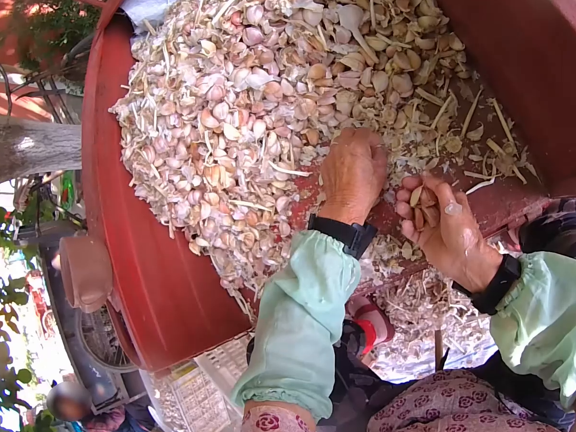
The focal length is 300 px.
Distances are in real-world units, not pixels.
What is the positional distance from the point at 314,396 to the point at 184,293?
0.973ft

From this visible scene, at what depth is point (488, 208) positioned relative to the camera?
0.303 metres

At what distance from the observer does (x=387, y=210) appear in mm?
386

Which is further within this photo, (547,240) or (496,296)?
(547,240)

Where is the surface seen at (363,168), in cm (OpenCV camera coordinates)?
(8.5, -5.5, 32.4)

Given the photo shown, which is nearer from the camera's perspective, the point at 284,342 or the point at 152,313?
the point at 284,342

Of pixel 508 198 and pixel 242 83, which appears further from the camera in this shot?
pixel 242 83

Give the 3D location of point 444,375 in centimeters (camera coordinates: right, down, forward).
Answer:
(24.1, 26.6, 38.0)

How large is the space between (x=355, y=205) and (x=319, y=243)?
61 mm

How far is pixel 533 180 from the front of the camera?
26.3 cm

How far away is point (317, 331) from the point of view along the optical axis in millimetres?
292

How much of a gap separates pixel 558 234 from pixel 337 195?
278 millimetres

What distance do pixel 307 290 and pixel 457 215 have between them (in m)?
0.165

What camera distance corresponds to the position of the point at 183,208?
472 millimetres

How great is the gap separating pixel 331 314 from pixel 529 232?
1.196 ft

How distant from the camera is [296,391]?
25.6 cm

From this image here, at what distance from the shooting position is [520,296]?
202mm

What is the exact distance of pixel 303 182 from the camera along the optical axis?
1.544 feet

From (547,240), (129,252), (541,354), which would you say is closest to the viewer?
(541,354)

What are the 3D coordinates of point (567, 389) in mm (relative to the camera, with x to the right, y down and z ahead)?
(237, 163, 136)

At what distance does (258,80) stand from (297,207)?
0.206 m

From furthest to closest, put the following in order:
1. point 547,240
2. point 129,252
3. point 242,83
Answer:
point 129,252 > point 242,83 > point 547,240

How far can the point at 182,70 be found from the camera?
0.349m
